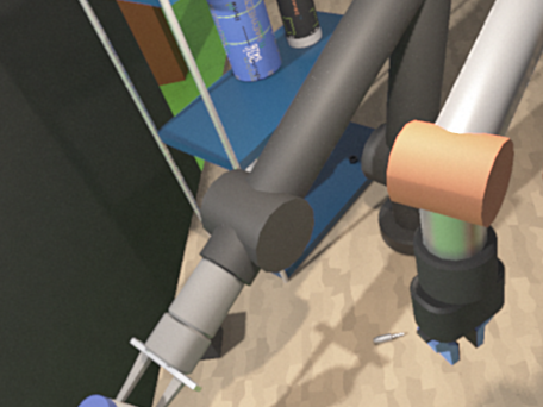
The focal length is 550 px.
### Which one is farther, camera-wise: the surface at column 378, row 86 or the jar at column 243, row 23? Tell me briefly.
It's the surface at column 378, row 86.

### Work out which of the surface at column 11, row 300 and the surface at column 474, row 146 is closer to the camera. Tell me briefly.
The closer one is the surface at column 474, row 146.

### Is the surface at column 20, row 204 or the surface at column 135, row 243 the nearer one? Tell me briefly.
The surface at column 20, row 204 is closest.

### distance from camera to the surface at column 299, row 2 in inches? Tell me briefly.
Looks like 32.3 inches.

